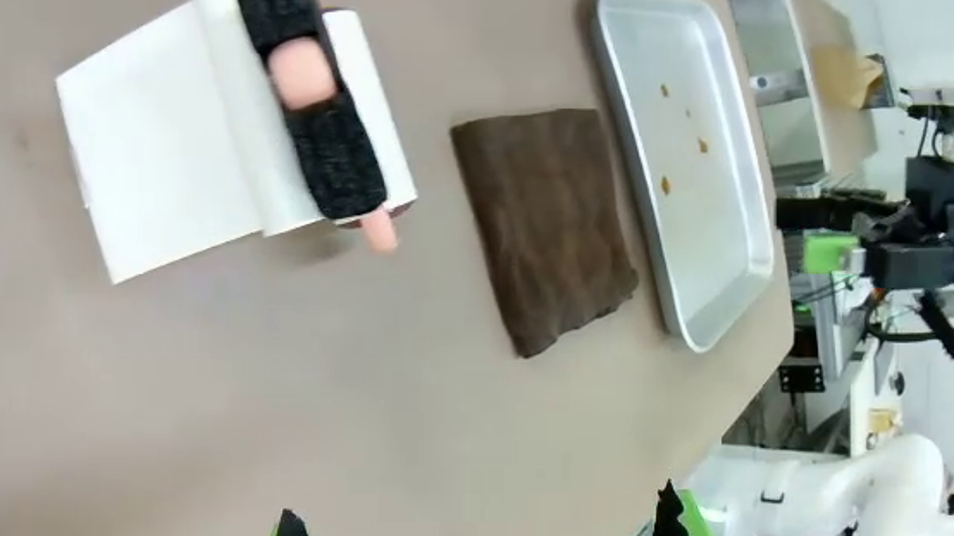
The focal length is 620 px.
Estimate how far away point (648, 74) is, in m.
0.574
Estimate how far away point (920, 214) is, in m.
0.321
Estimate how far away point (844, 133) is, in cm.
176.6
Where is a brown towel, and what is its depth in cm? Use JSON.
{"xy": [536, 173], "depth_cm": 43.4}
